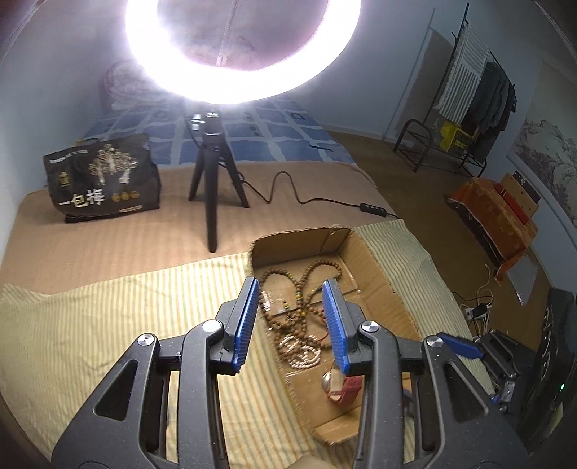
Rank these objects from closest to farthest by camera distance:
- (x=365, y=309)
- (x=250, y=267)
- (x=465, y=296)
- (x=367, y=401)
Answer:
(x=367, y=401) < (x=250, y=267) < (x=365, y=309) < (x=465, y=296)

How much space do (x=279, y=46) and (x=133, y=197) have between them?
0.324 metres

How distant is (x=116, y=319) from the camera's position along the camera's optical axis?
0.690ft

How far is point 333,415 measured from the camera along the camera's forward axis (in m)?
0.191

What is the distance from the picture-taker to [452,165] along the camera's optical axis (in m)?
2.123

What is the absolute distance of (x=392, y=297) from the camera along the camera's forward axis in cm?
27.0

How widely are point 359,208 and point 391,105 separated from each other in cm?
174.7

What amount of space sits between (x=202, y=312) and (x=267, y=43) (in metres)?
0.327

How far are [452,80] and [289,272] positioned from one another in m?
1.936

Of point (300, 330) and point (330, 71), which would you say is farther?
point (330, 71)

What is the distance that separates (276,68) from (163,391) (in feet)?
0.899

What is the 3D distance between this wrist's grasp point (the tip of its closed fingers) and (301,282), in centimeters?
18.5

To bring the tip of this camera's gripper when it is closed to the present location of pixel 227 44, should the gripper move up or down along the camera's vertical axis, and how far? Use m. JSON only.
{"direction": "up", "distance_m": 0.233}

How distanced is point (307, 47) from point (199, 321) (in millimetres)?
343

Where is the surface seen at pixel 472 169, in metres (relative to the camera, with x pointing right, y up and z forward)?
(2.521, 0.806, 2.211)

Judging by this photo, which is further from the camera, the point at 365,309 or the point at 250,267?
the point at 365,309

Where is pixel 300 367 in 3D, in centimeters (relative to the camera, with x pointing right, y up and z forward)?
(1.4, -16.8, 23.0)

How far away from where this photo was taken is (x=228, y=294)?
0.284 m

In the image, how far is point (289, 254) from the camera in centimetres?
32.8

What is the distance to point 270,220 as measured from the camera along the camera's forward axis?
0.403 m

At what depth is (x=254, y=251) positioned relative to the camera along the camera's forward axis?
0.290m

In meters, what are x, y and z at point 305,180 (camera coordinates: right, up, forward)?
(0.038, 0.111, 0.511)

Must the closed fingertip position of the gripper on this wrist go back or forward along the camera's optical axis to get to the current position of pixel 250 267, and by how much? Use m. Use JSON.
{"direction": "forward", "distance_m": 0.121}

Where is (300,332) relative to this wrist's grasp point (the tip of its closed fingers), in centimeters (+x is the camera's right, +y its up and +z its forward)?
(1.5, -9.7, 12.9)

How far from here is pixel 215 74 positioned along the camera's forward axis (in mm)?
197

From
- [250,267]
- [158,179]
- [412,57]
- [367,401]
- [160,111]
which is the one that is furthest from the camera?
[412,57]

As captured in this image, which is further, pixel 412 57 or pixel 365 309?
pixel 412 57
